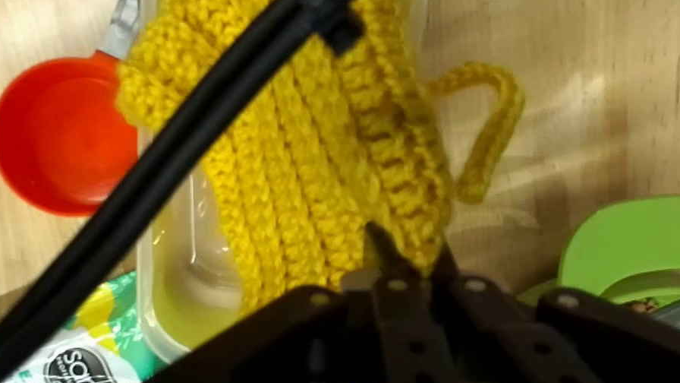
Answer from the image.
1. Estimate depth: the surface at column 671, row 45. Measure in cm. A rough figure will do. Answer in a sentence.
The range from the camera to the surface at column 671, row 45 is 31 cm.
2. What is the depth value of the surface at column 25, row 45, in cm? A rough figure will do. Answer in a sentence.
From where the picture was taken, the surface at column 25, row 45 is about 28 cm away.
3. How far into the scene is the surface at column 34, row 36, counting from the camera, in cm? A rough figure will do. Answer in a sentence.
Measured from the camera, the surface at column 34, row 36 is 28 cm away.
